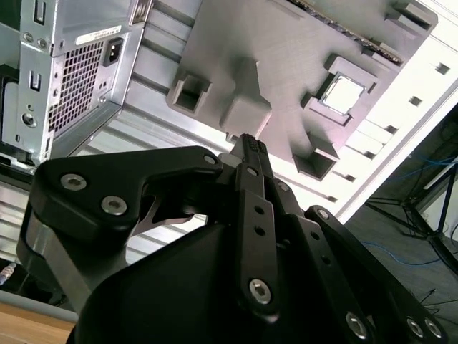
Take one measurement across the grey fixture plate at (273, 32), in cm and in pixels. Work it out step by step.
Real size: about 21.7 cm
Edge pixels: (190, 36), (365, 116)
Size in pixels = sqrt((365 - 190)^2 + (116 - 36)^2) = 192 px
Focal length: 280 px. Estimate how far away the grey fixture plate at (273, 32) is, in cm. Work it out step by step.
Depth = focal length * real size / size in pixels = 280 * 21.7 / 192 = 31.6 cm
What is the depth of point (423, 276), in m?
1.720
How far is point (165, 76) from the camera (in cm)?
32.3
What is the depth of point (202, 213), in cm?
11.6
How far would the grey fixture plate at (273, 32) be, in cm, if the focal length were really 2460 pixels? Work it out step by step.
Depth = focal length * real size / size in pixels = 2460 * 21.7 / 192 = 278.0 cm
